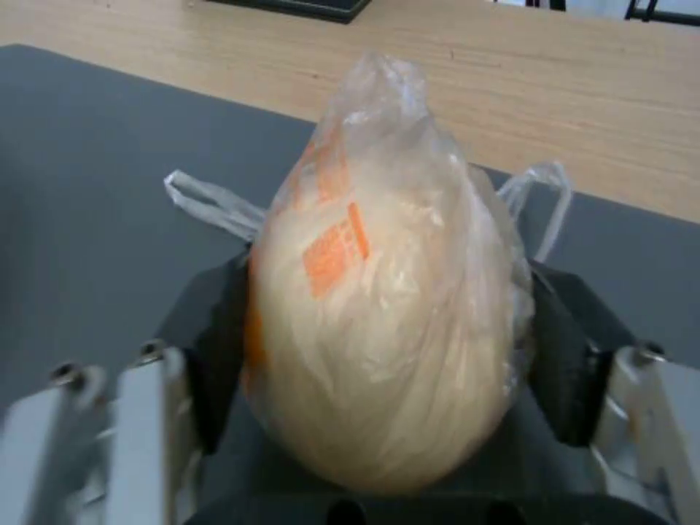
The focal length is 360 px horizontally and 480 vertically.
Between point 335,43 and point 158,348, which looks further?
point 335,43

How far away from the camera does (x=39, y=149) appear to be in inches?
7.41

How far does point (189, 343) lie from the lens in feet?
0.263

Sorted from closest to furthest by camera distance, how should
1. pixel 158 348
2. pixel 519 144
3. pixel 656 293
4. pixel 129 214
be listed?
pixel 158 348
pixel 656 293
pixel 129 214
pixel 519 144

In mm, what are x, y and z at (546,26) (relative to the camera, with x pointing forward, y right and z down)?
(301, 165, -152)

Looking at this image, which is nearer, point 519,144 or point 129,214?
point 129,214

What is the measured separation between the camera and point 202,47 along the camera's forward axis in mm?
270

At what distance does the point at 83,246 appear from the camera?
0.483 feet

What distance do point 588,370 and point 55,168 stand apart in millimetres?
231

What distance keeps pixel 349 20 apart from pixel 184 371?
0.942ft

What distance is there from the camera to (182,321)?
8.7 cm

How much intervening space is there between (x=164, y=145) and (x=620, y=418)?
0.677 ft

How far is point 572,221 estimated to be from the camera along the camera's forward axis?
0.155 meters

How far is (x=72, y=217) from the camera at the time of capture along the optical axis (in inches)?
6.19

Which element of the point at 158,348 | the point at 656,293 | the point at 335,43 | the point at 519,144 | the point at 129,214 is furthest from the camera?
the point at 335,43

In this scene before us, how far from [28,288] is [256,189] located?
0.091m

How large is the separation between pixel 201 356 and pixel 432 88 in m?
0.201

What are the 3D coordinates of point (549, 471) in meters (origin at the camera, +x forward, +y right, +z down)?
(0.099, 0.055, 0.043)

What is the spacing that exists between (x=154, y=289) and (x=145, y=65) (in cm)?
17.7

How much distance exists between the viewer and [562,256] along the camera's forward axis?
0.143 metres

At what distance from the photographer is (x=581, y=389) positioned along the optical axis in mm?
81

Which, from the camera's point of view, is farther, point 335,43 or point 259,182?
point 335,43

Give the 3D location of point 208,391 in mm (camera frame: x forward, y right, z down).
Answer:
(82, -33, 22)
